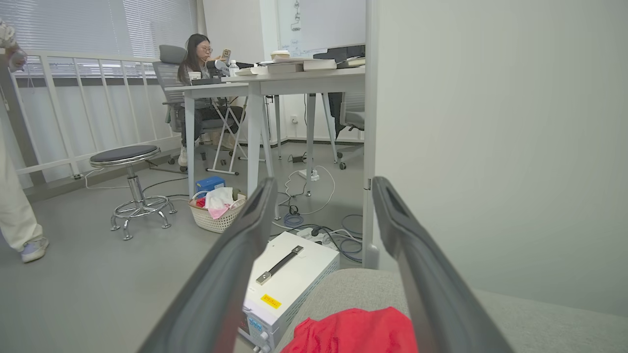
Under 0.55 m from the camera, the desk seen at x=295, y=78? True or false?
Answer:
false
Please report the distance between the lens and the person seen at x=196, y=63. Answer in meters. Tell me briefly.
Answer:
The person seen at x=196, y=63 sits about 2.04 m away.
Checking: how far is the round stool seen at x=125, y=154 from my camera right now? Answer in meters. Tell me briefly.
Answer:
Somewhere near 1.19 m.
